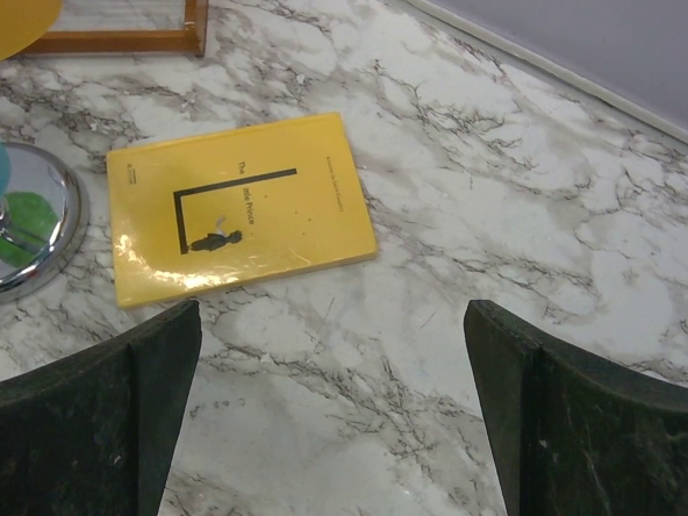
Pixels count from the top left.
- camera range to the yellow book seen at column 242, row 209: 39.7 cm
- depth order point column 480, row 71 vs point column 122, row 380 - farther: point column 480, row 71
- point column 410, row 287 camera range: 39.3 cm
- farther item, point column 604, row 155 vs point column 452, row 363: point column 604, row 155
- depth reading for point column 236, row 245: 38.6 cm
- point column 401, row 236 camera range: 40.9 cm
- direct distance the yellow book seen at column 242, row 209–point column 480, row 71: 29.4 cm
